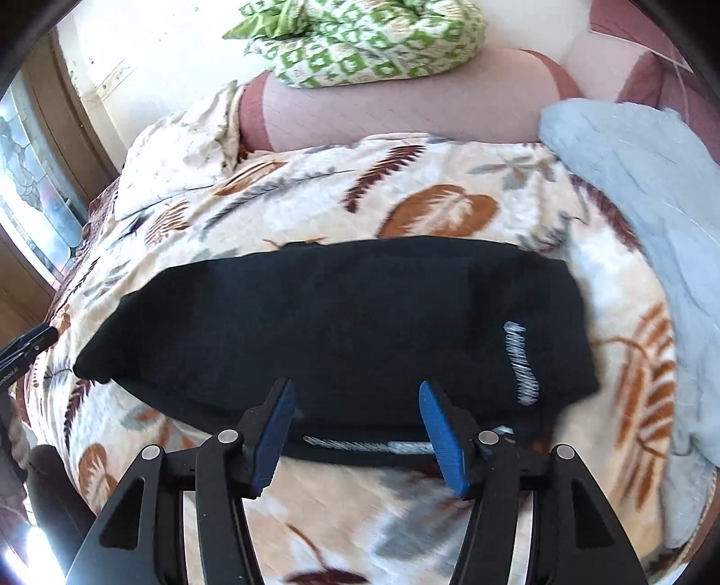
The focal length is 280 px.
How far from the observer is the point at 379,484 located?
152 millimetres

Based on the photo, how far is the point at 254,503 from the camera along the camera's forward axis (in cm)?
15.1

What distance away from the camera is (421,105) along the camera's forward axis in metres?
0.403

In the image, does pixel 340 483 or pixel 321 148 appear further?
pixel 321 148

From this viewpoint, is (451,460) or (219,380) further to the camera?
(219,380)

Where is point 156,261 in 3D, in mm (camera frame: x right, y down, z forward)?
(-318, -79, 355)

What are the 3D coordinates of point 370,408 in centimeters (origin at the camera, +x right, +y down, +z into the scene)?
(1.0, 6.5, 17.5)

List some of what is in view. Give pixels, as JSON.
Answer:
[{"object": "light blue cloth", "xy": [644, 189]}]

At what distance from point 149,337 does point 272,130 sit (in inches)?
19.09

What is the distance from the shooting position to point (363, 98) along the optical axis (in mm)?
413

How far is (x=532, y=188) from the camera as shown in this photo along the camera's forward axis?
27.6cm

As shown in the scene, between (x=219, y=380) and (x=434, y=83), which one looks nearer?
(x=219, y=380)

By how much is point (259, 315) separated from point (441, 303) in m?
0.146

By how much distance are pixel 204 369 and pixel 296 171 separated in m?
0.361

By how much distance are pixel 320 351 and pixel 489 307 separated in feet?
0.427

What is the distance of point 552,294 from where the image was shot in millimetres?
172

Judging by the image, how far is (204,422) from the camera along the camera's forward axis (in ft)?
0.615

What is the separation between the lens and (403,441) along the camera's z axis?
0.155 m
